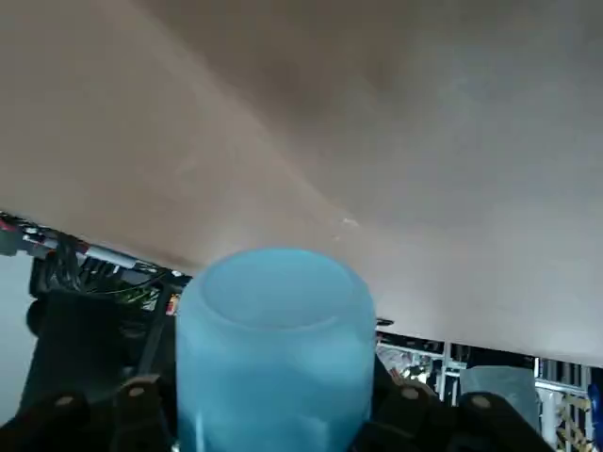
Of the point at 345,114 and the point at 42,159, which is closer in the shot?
the point at 345,114

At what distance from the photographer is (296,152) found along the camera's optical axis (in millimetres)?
167

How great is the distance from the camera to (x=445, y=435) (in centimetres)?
8.4

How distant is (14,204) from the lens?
1.405 ft

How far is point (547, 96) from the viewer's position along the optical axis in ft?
0.343

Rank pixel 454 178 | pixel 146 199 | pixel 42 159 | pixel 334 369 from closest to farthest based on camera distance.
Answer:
pixel 334 369, pixel 454 178, pixel 42 159, pixel 146 199

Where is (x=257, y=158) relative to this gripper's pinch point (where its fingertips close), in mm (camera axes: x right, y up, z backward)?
(-14, 87, -26)

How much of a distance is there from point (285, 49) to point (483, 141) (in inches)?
3.02

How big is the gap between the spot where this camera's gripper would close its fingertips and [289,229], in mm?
143

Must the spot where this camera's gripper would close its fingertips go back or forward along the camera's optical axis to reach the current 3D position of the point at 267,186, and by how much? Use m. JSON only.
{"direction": "forward", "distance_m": 0.058}

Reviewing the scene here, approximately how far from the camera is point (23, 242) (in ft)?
2.062

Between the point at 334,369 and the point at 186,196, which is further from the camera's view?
the point at 186,196

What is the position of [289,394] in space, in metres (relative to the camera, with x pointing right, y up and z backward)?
(-0.004, -0.043, -0.097)

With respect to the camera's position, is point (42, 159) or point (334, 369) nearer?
point (334, 369)

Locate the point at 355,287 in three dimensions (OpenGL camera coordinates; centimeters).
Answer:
(1.7, -1.8, -11.7)

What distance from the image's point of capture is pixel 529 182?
0.491 feet

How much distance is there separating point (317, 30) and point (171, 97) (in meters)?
0.073

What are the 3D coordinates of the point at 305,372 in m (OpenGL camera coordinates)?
(0.001, -0.038, -0.098)

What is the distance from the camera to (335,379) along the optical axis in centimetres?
10.1

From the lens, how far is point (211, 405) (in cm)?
9.9

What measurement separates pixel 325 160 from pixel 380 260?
0.173m

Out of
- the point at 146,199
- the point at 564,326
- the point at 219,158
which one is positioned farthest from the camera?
the point at 564,326

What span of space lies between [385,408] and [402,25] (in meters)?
0.103

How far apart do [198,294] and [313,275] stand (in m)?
0.037

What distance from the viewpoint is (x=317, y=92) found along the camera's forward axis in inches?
4.89

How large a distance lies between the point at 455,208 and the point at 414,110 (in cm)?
8.4

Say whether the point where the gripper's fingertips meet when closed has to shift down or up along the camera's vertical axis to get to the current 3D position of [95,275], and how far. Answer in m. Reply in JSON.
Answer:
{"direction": "down", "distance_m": 0.031}
